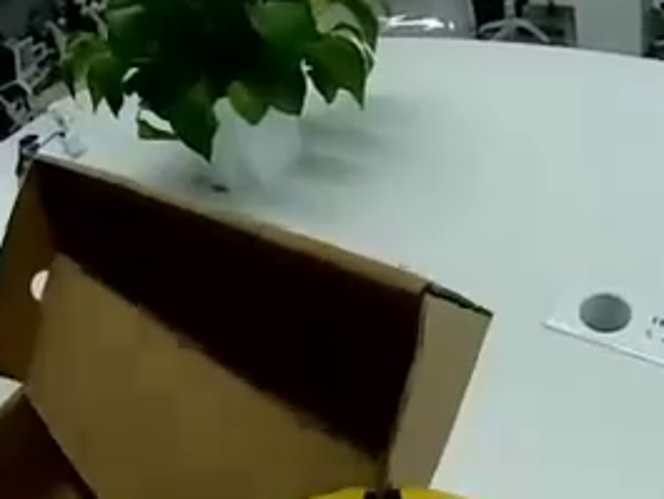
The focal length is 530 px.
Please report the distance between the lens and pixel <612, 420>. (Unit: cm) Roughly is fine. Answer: Looks like 29 centimeters.
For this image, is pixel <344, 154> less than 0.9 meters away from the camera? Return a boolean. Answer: true
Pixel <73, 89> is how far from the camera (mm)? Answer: Pixel <73, 89> sits about 568 millimeters away.
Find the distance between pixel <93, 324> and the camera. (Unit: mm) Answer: Somewhere near 269 millimeters.
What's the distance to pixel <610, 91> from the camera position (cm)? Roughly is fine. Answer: It's 64 centimeters away.
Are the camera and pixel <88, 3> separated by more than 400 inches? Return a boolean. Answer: false
